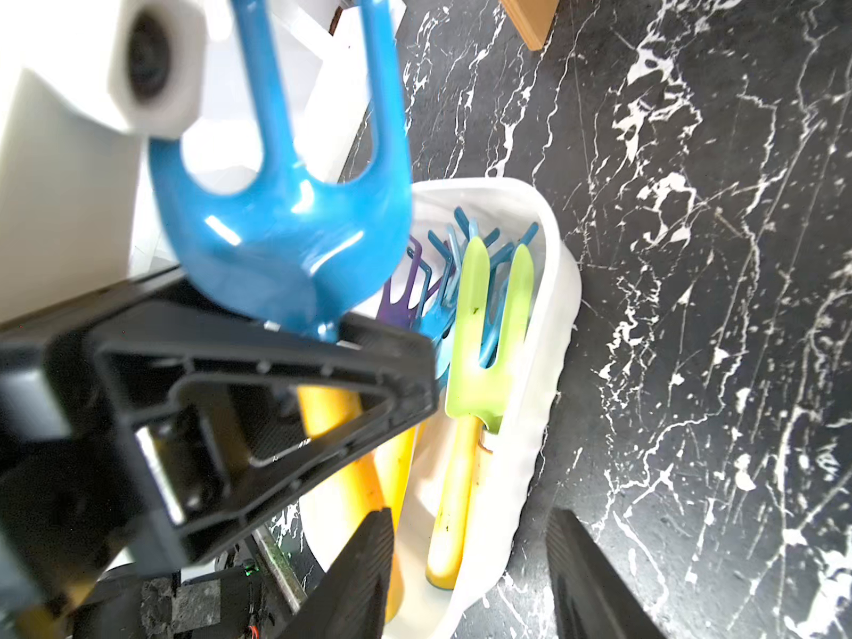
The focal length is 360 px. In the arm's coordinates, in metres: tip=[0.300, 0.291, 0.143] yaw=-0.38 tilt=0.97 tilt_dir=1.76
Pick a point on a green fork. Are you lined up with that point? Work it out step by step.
Green fork: pixel (473, 390)
Spot straight below the gripper: (621, 487)
Gap right in the image ≈ -0.058 m
Gap up in the image ≈ 0.047 m
Image right, in the arm's axes = (cos(yaw), sin(yaw)) = (cos(-0.38), sin(-0.38)) = (0.929, -0.371)
Image up, in the arm's axes = (-sin(yaw), cos(yaw)) = (0.371, 0.929)
Move = gap right * image right + gap up * image up = -0.058 * (0.929, -0.371) + 0.047 * (0.371, 0.929) = (-0.036, 0.065) m
Target = tip + move = (0.300, 0.291) + (-0.036, 0.065) = (0.264, 0.356) m
Length of the move = sqrt((-0.036)^2 + 0.065^2) = 0.074 m
Lined up (within 0.02 m)? 0.074 >= 0.02, so no
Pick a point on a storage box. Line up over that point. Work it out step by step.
Storage box: pixel (562, 289)
Spot straight below the gripper: (621, 487)
Gap right in the image ≈ -0.006 m
Gap up in the image ≈ 0.093 m
Image right, in the arm's axes = (cos(yaw), sin(yaw)) = (cos(-0.38), sin(-0.38)) = (0.929, -0.371)
Image up, in the arm's axes = (-sin(yaw), cos(yaw)) = (0.371, 0.929)
Move = gap right * image right + gap up * image up = -0.006 * (0.929, -0.371) + 0.093 * (0.371, 0.929) = (0.029, 0.089) m
Target = tip + move = (0.300, 0.291) + (0.029, 0.089) = (0.329, 0.380) m
Length of the move = sqrt(0.029^2 + 0.089^2) = 0.094 m
Already lined up (within 0.02 m)? 0.094 >= 0.02, so no
